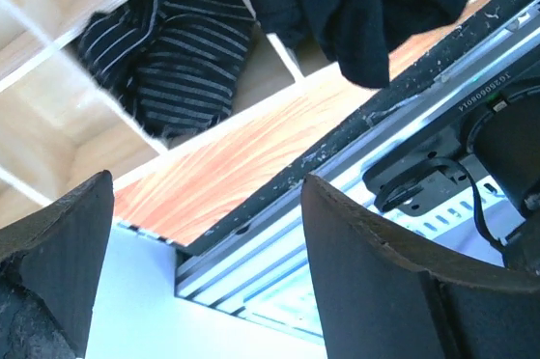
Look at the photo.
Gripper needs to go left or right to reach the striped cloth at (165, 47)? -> left
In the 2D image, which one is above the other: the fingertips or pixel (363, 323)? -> the fingertips
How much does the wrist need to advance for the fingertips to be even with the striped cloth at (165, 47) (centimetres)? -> 5.4 cm
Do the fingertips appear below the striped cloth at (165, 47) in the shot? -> yes
